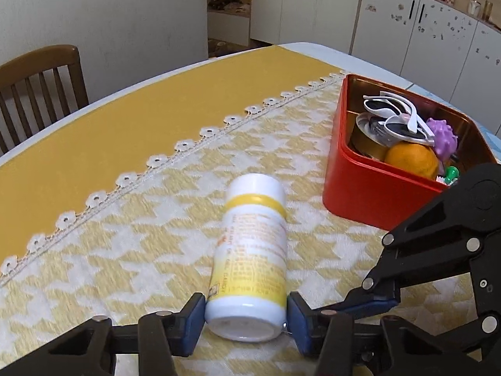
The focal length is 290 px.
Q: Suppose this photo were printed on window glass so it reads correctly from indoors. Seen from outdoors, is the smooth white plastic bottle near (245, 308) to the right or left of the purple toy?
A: Right.
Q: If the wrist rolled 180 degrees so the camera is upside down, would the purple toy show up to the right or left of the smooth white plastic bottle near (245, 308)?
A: Left.
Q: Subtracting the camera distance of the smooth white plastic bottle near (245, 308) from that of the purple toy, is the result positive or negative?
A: Positive.
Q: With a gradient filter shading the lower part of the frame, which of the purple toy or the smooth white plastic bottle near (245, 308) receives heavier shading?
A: The smooth white plastic bottle.
